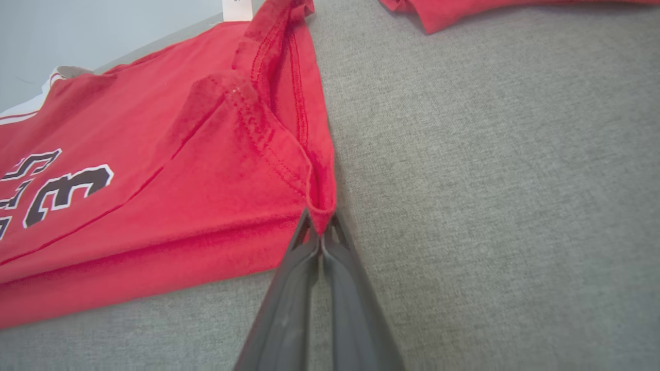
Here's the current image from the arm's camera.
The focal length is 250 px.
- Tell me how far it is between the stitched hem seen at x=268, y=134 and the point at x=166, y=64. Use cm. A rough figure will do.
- They're about 15 centimeters apart.
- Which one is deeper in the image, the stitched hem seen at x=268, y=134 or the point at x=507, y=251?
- The stitched hem seen at x=268, y=134, I'd say.
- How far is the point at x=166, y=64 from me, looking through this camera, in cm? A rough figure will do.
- Estimated at 21 centimeters.
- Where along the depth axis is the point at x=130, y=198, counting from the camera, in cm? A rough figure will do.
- Close to 14 centimeters.
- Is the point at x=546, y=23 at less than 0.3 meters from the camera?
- Yes.
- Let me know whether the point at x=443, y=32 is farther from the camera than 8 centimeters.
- Yes.
